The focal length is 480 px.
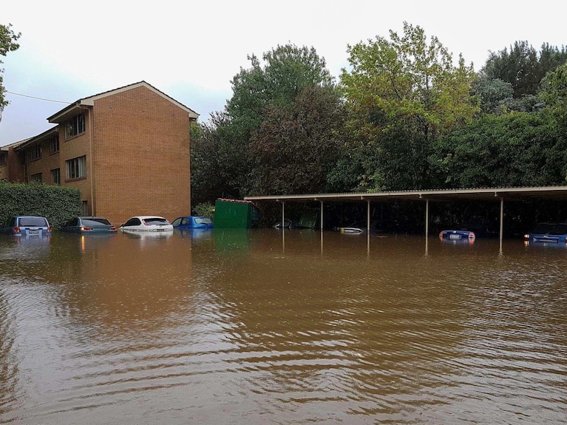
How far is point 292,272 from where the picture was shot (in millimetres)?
10750

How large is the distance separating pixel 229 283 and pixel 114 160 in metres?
21.8

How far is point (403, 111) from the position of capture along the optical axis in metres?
26.9

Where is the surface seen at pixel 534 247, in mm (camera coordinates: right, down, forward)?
(9292, 1288, 17807)

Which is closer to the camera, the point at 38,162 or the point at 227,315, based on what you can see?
the point at 227,315

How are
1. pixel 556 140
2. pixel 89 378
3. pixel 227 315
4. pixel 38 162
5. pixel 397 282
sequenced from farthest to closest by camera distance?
pixel 38 162 > pixel 556 140 > pixel 397 282 > pixel 227 315 > pixel 89 378

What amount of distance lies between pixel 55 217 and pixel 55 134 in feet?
25.9

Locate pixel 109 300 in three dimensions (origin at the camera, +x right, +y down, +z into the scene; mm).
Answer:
(-2761, 1398, 7647)

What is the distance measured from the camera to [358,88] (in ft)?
95.1

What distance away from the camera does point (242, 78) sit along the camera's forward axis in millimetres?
44008

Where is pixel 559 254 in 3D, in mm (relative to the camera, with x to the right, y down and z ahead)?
(8629, 1318, 15027)

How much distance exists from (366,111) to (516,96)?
16738mm

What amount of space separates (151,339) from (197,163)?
37.2 meters

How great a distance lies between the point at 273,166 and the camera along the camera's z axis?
108 feet

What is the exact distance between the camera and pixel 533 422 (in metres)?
3.42

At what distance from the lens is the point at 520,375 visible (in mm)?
4335

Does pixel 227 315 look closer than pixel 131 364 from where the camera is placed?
No

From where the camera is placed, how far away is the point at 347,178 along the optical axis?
3023 cm

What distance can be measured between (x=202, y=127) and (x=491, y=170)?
1065 inches

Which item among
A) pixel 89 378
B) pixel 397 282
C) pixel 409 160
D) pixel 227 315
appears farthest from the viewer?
pixel 409 160

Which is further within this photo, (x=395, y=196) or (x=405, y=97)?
(x=405, y=97)

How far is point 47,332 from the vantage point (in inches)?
228

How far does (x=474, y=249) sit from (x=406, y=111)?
12.0 m
